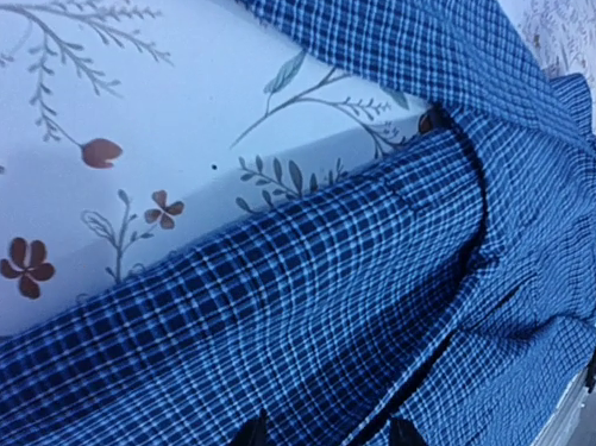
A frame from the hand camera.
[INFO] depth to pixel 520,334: 0.25 m
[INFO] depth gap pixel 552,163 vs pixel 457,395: 0.04 m
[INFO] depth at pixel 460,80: 0.17 m
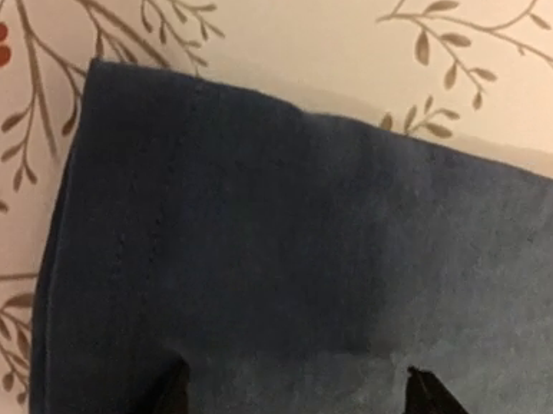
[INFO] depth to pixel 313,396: 0.11 m
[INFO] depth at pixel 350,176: 0.10 m
